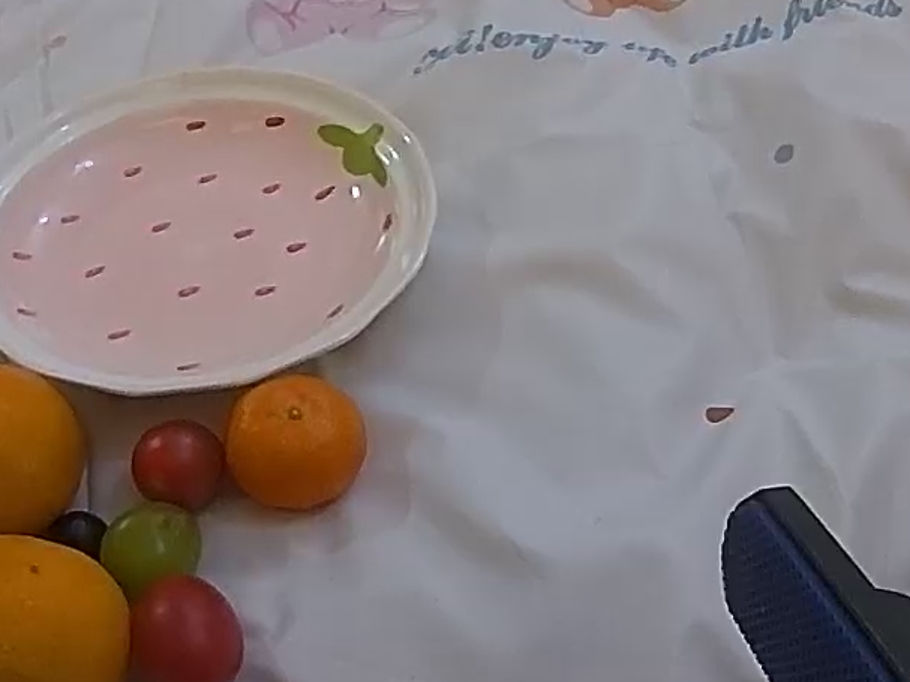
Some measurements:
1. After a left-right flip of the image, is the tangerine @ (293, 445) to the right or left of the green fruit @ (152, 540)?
Left
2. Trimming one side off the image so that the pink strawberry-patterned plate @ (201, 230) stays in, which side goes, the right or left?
Right
